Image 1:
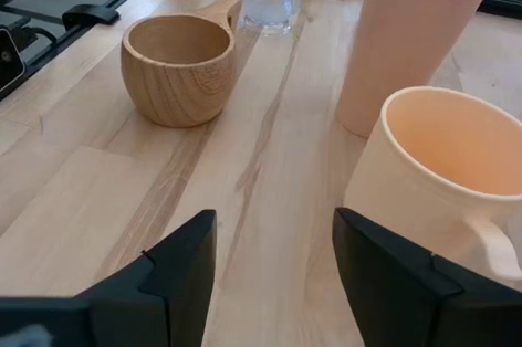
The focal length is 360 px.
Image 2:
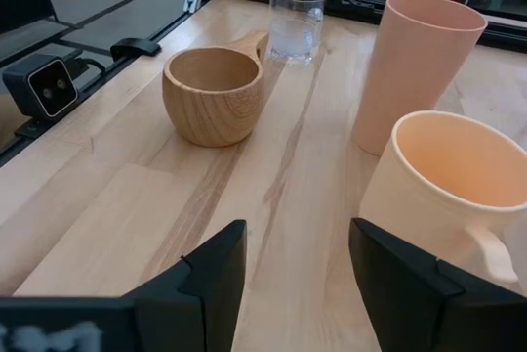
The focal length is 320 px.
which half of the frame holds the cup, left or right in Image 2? right
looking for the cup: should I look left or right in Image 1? right
